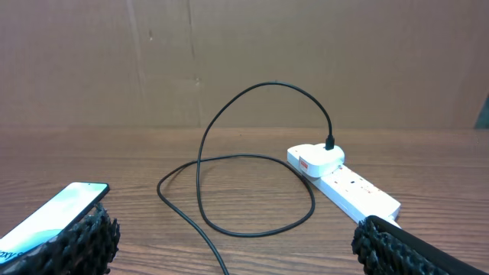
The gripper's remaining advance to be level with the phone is 20.9 cm.
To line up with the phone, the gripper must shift left.
